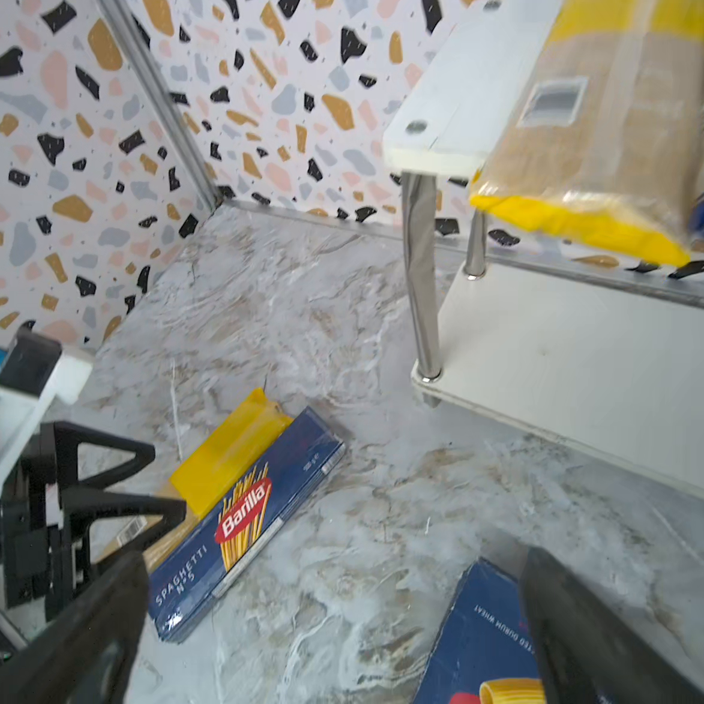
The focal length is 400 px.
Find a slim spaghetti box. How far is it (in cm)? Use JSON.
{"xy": [203, 567], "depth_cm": 44.0}
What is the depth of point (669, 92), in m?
0.182
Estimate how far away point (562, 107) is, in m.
0.191
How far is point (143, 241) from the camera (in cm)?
82.0
